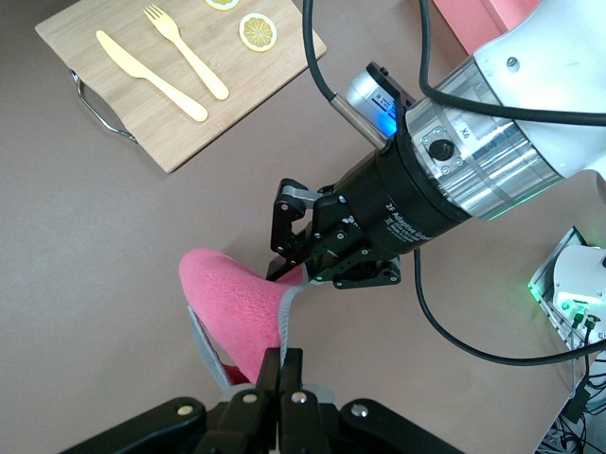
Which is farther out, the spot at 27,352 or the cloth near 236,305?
spot at 27,352

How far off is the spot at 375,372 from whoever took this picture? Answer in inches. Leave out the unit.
25.0

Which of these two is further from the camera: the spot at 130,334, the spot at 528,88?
spot at 130,334

